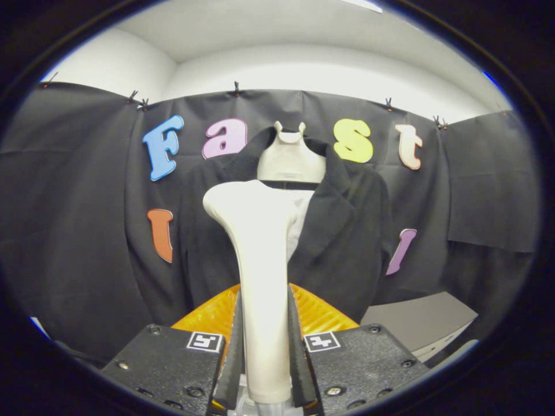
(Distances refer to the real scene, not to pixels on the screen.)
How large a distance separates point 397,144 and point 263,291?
0.97 m

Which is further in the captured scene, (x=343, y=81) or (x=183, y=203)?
(x=343, y=81)

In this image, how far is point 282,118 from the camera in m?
0.76

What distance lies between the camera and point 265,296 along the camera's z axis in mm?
108

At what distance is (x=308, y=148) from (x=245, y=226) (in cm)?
26.3

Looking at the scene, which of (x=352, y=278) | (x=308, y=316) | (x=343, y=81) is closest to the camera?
(x=308, y=316)

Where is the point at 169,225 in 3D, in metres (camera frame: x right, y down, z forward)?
(-0.484, 0.090, 0.731)

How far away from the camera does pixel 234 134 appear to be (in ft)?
2.47

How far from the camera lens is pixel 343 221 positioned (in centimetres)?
29.1

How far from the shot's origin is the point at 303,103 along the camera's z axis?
76.0 cm

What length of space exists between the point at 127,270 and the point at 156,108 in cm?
96.3

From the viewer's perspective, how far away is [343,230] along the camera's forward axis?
296mm

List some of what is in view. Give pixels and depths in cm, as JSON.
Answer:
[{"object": "jacket", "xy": [350, 230], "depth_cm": 29.7}]

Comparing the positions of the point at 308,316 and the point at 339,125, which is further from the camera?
the point at 339,125

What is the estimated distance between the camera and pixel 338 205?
0.29m

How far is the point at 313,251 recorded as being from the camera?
0.917ft

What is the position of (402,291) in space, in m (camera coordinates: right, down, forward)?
(0.747, 0.555, 0.794)

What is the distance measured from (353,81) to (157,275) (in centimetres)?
155.9
